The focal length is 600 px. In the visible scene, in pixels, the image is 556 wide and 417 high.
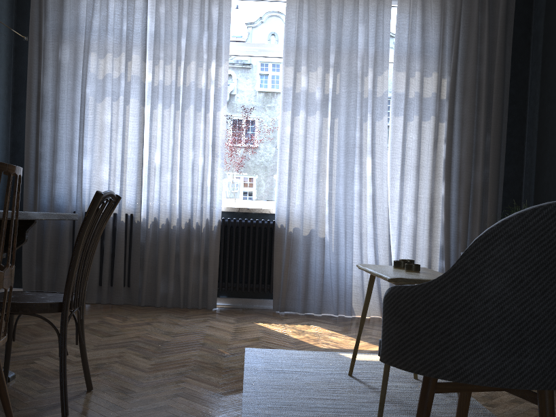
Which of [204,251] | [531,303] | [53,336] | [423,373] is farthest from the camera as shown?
[204,251]

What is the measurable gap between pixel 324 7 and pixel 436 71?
41.0 inches

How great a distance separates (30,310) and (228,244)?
281cm

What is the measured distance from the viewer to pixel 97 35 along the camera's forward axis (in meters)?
4.86

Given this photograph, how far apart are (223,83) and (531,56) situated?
2.57m

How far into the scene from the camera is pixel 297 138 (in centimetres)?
484

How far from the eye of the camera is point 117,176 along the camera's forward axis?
4.86 m

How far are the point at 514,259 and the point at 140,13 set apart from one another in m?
4.19

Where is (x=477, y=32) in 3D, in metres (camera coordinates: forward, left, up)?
(4.92, -1.58, 1.39)

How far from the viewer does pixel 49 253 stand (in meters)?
4.78

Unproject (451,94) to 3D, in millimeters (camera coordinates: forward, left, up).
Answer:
(4903, -1375, 907)

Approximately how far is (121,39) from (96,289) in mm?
2022

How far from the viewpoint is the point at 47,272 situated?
4.77m

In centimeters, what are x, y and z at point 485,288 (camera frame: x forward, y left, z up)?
(144, -49, -19)

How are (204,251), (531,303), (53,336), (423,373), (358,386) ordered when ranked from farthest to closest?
(204,251)
(53,336)
(358,386)
(423,373)
(531,303)

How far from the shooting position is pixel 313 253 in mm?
4865

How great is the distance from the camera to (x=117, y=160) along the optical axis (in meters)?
4.86

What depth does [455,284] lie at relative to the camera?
1.47 m

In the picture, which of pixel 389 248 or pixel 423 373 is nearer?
pixel 423 373

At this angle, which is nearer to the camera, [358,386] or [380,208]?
[358,386]

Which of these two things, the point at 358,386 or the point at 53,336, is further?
the point at 53,336

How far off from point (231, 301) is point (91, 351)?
6.47ft

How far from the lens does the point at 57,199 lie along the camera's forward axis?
482 centimetres
